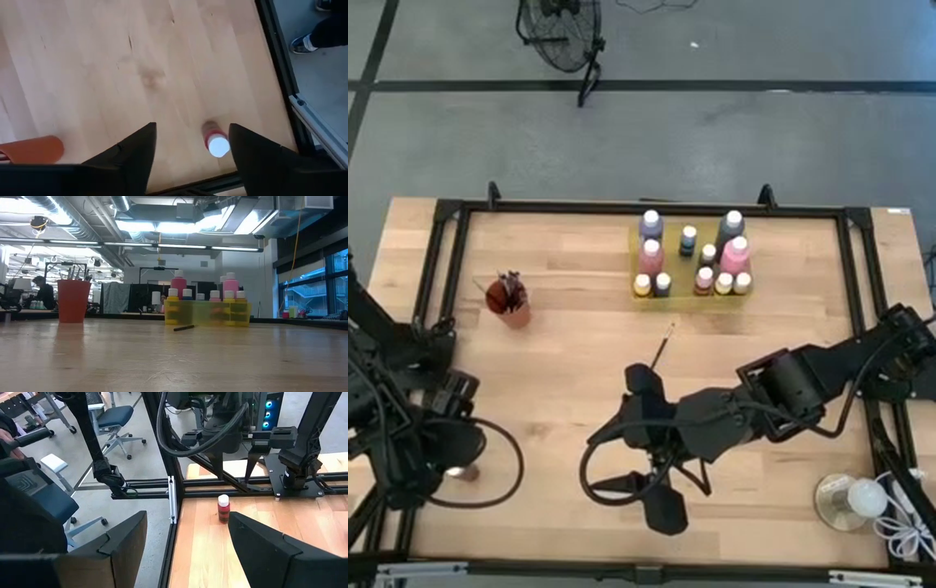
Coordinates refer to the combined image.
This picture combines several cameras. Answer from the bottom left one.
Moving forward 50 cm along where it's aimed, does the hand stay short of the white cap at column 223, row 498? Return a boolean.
false
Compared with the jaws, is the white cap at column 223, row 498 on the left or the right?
right
